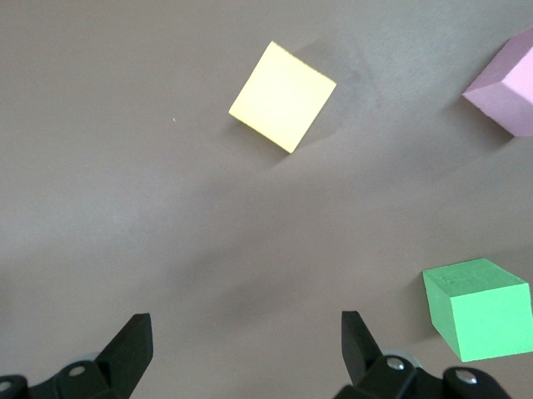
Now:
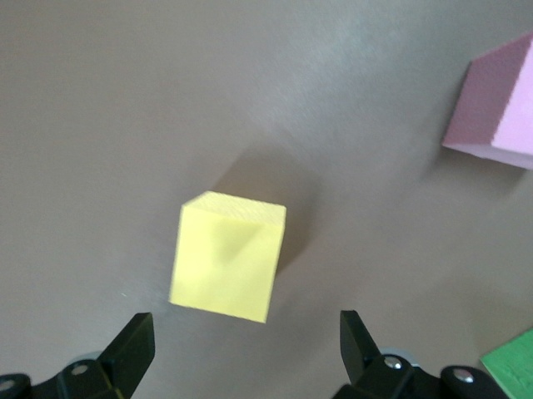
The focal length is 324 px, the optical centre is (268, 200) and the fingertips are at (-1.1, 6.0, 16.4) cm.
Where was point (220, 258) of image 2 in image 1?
[280, 93]
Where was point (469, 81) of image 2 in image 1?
[502, 51]
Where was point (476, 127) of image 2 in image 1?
[495, 74]
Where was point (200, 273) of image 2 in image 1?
[260, 100]
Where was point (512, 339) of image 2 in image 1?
[451, 264]
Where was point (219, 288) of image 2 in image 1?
[269, 114]
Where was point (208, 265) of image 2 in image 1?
[269, 95]
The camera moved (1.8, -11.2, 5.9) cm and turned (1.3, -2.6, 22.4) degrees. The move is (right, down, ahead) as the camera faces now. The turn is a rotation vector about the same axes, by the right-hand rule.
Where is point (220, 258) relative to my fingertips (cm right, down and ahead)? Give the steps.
Same point in image 1: (280, 93)
Lens distortion: small
With the camera's turn undone = (280, 93) rotated by (-1.3, 2.6, -22.4) degrees = (254, 102)
Disparity in y = 102 - 258 = -156 px
Pixels from centre = 102 - 200 = -98 px
Depth = (focal length · move down - pixels from centre · move ahead) / disparity = (324 · (-11.2) - (-98) · 5.9) / (-156) = (-3628.8 - (-578.2)) / (-156) = -3050.6 / (-156) = 19.6 cm
Right of the camera = (x - centre x) · depth / focal length = (220 - 268) · 19.6 / 324 = -2.9 cm
Down from the camera = (y - centre y) · depth / focal length = (258 - 200) · 19.6 / 324 = 3.5 cm
From the fingertips = (right, down, depth) - fingertips = (-2.9, 3.5, 19.6) - (-1.1, 6.0, 16.4) = (-1.8, -2.5, 3.2) cm
Would the fingertips close on that exact spot? no
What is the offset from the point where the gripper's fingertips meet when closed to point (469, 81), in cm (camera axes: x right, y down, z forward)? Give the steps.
Same point in image 1: (502, 51)
Lens distortion: small
With the camera's turn undone = (502, 51) rotated by (-1.3, 2.6, -22.4) degrees = (446, -26)
Disparity in y = -26 - 81 = -107 px
Pixels from centre = -26 - 200 = -226 px
Depth = (focal length · move down - pixels from centre · move ahead) / disparity = (324 · (-11.2) - (-226) · 5.9) / (-107) = (-3628.8 - (-1333.4)) / (-107) = -2295.4 / (-107) = 21.5 cm
Right of the camera ≈ 13.5 cm
Down from the camera ≈ -8.0 cm
From the fingertips = (right, down, depth) - fingertips = (13.5, -8.0, 21.5) - (-1.1, 6.0, 16.4) = (14.6, -14.0, 5.1) cm
Would the fingertips close on that exact spot? no
